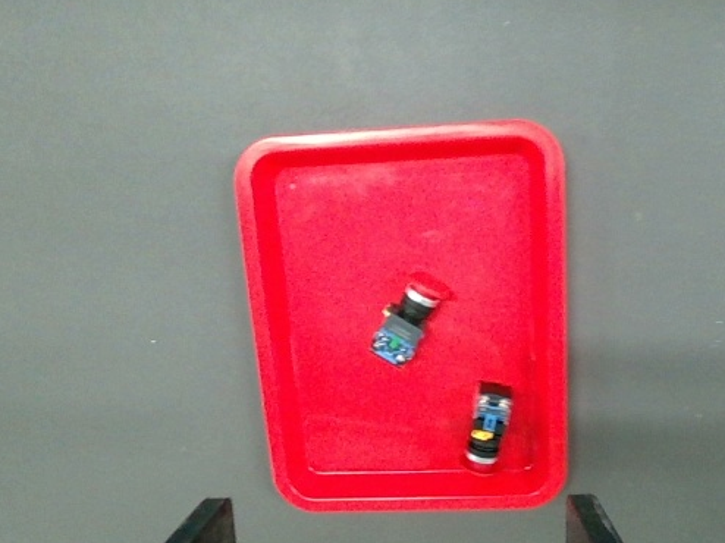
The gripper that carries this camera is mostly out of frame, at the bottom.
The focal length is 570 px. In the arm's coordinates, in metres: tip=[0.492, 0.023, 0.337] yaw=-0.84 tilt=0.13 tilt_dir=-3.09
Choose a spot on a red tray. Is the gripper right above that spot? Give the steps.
Red tray: at (348, 213)
Going straight down, the gripper lands at: (458, 315)
Error right in the image ≈ -0.094 m
Error up in the image ≈ 0.092 m
Image right, in the arm's axes = (cos(yaw), sin(yaw)) = (cos(-0.84), sin(-0.84)) = (0.667, -0.745)
Image up, in the arm's axes = (-sin(yaw), cos(yaw)) = (0.745, 0.667)
Move = error right · image right + error up · image up = -0.094 · (0.667, -0.745) + 0.092 · (0.745, 0.667) = (0.006, 0.131) m
New position = tip + move = (0.492, 0.023) + (0.006, 0.131) = (0.498, 0.154) m
Distance to move = √(0.006² + 0.131²) = 0.131 m
Lined up (within 0.02 m)? 0.131 ≥ 0.02, so no
